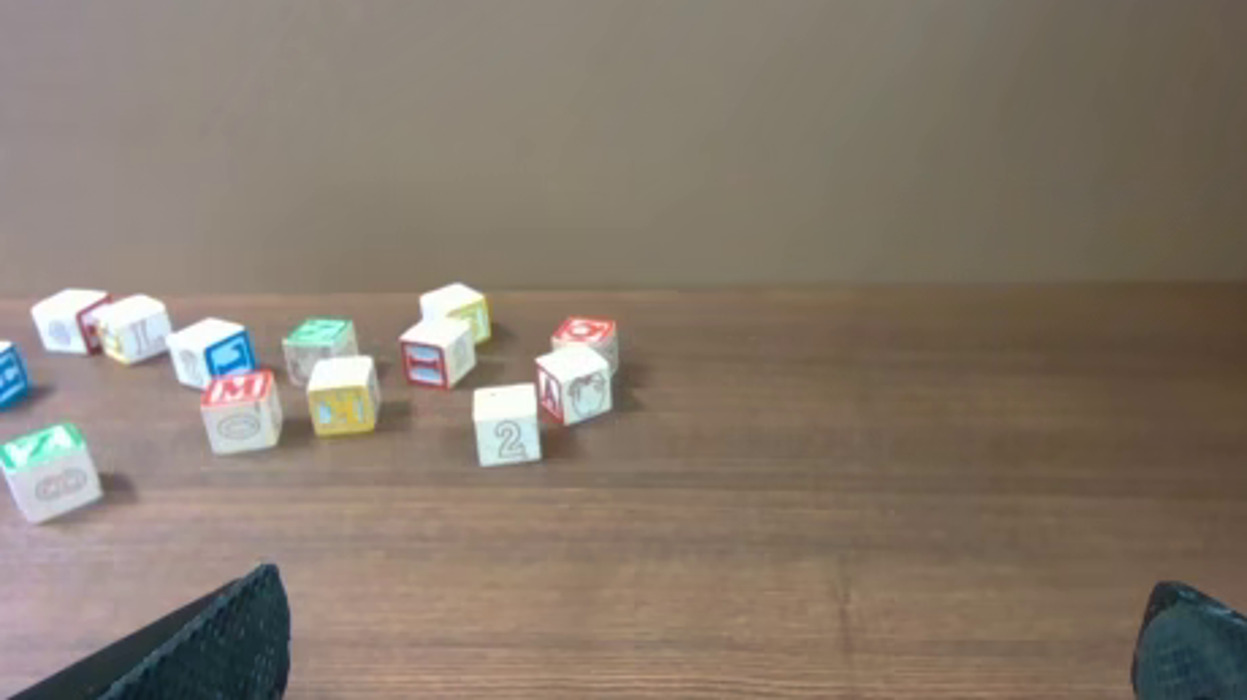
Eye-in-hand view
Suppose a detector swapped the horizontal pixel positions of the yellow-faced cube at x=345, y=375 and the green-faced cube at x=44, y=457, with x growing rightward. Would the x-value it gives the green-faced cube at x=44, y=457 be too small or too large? too large
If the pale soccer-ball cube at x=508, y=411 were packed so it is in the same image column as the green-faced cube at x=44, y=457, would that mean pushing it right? no
